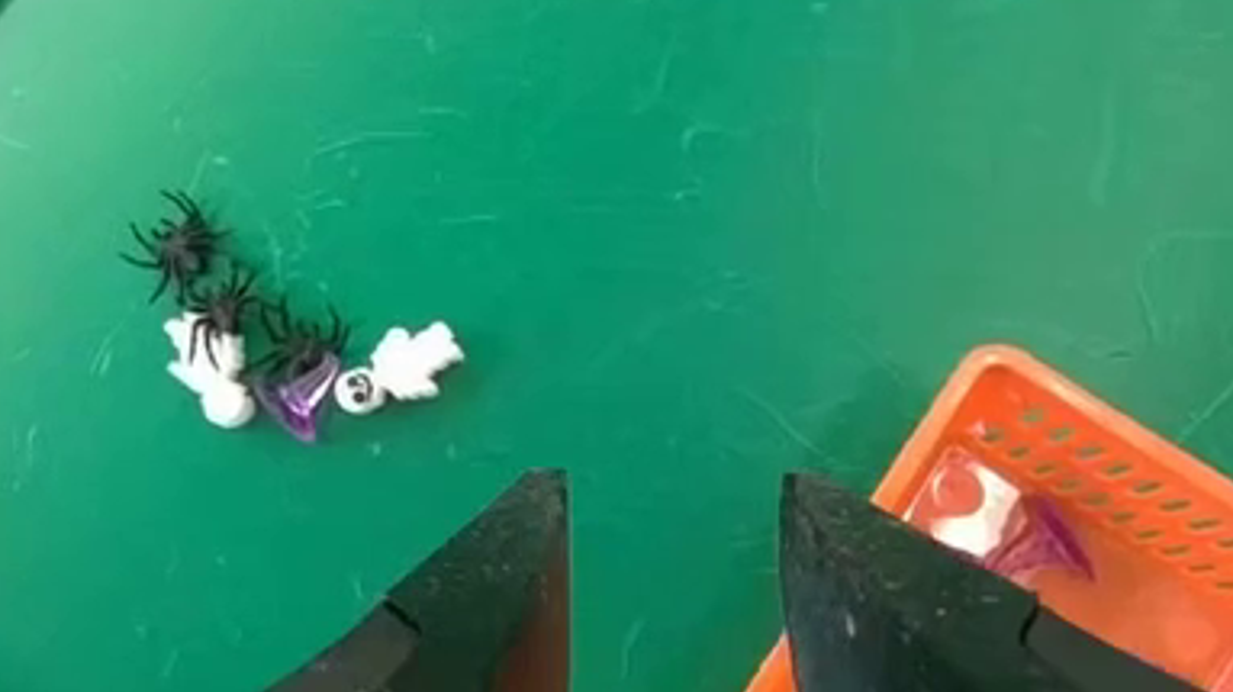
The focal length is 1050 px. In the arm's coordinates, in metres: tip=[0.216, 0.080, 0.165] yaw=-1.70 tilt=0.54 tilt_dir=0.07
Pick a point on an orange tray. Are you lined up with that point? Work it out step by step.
Orange tray: pixel (1228, 593)
Spot straight below the gripper: (700, 521)
Error right in the image: about 0.123 m
Error up in the image: about -0.018 m
Image right, in the arm's axes = (cos(yaw), sin(yaw)) = (cos(-1.70), sin(-1.70)) = (-0.129, -0.992)
Image up, in the arm's axes = (-sin(yaw), cos(yaw)) = (0.992, -0.129)
Move = error right * image right + error up * image up = 0.123 * (-0.129, -0.992) + (-0.018) * (0.992, -0.129) = (-0.034, -0.120) m
Goal = tip + move = (0.216, 0.080) + (-0.034, -0.120) = (0.182, -0.040) m
Distance to move = sqrt((-0.034)^2 + (-0.120)^2) = 0.125 m
Lined up (within 0.02 m)? 0.125 >= 0.02, so no
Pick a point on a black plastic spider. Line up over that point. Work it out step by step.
Black plastic spider: pixel (181, 246)
Spot straight below the gripper: (700, 521)
Error right in the image: about -0.150 m
Error up in the image: about 0.080 m
Image right, in the arm's axes = (cos(yaw), sin(yaw)) = (cos(-1.70), sin(-1.70)) = (-0.129, -0.992)
Image up, in the arm's axes = (-sin(yaw), cos(yaw)) = (0.992, -0.129)
Move = error right * image right + error up * image up = -0.150 * (-0.129, -0.992) + 0.080 * (0.992, -0.129) = (0.099, 0.138) m
Goal = tip + move = (0.216, 0.080) + (0.099, 0.138) = (0.315, 0.218) m
Distance to move = sqrt(0.099^2 + 0.138^2) = 0.170 m
Lined up to begin with (within 0.02 m)? 0.170 >= 0.02, so no
